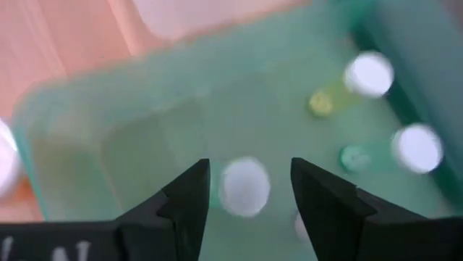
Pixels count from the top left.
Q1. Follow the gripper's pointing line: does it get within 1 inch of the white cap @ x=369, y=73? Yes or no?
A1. no

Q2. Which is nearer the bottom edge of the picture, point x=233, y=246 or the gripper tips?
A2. point x=233, y=246

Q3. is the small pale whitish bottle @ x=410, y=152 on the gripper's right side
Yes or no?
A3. yes

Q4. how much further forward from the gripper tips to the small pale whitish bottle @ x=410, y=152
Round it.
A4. 1 inch

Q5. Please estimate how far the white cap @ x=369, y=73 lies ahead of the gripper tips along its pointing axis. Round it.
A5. 2 inches

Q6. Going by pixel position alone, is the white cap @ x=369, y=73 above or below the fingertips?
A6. above

